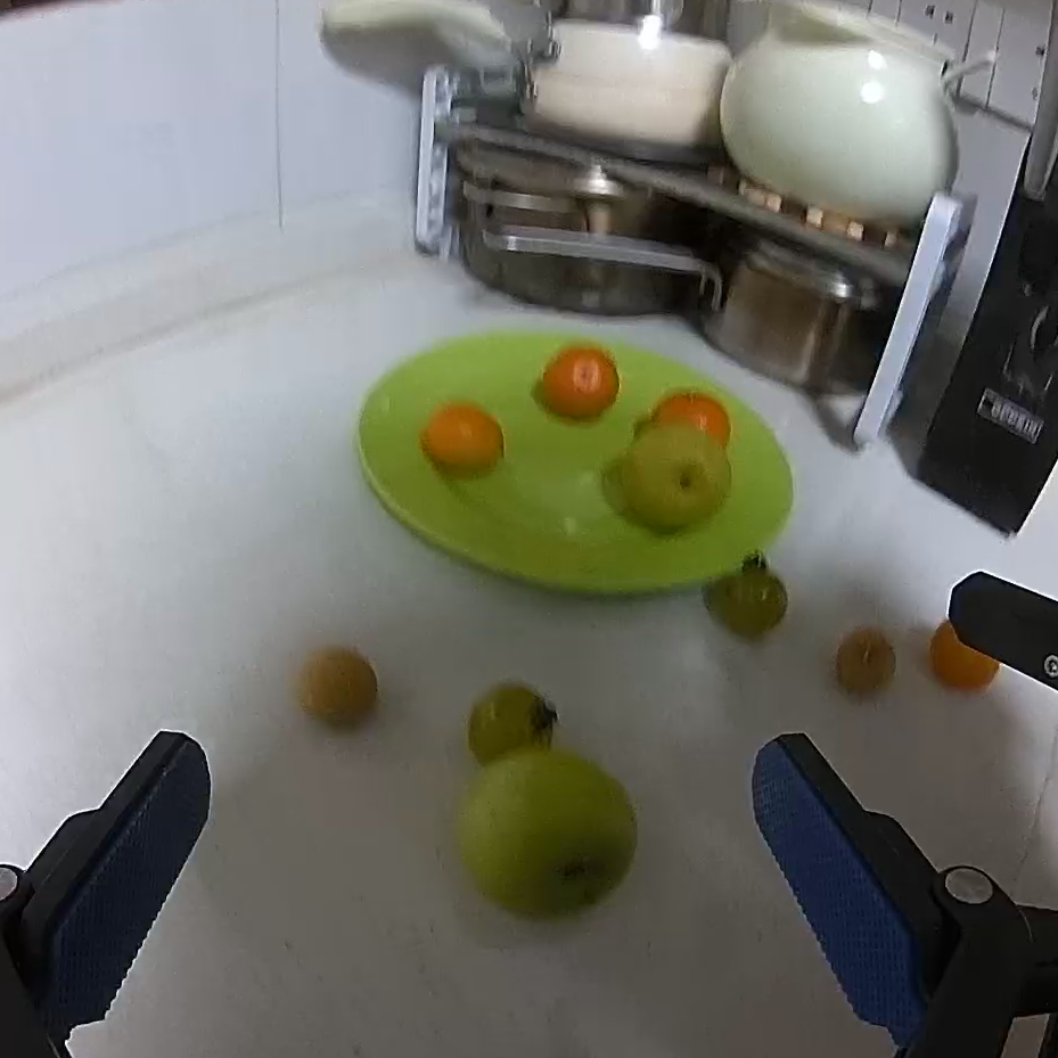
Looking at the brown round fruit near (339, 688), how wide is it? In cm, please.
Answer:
2.7 centimetres.
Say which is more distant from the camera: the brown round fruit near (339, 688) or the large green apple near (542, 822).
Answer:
The brown round fruit.
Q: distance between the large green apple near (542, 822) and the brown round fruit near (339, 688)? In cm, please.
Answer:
8.7 centimetres.
